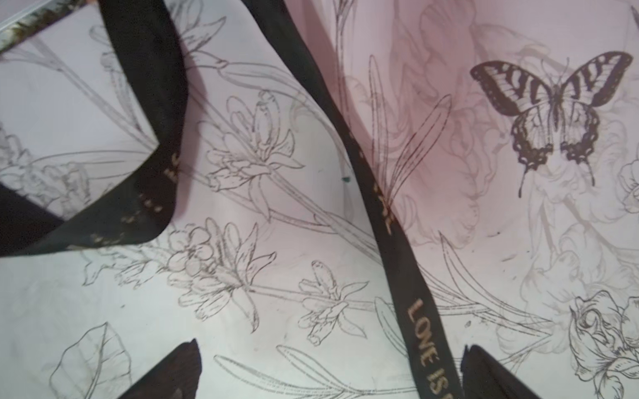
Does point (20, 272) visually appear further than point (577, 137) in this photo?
No

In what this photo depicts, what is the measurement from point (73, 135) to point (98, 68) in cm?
2.8

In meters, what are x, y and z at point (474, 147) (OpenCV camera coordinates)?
(0.078, -0.024, 0.137)

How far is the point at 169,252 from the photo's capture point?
12.6 cm

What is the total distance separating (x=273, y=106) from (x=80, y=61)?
0.076 m

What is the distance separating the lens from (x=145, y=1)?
11.3 cm

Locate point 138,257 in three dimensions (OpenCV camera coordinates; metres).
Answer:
(-0.079, 0.024, 0.125)

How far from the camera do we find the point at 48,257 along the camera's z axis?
4.76 inches

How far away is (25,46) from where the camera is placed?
0.112m

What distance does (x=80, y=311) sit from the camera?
0.125 m

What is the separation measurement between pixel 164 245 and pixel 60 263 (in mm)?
42

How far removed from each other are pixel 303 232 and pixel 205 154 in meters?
0.054

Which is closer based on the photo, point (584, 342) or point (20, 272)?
point (20, 272)

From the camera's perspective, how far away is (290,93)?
0.408 ft

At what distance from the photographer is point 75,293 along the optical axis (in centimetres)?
12.4

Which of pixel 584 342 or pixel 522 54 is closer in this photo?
pixel 522 54

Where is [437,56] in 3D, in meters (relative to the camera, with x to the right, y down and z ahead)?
(0.056, -0.063, 0.130)

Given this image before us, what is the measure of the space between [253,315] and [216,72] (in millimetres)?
103

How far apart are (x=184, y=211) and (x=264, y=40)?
0.253 ft

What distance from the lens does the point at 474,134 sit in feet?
0.447

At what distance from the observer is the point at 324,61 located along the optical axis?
12.4 cm
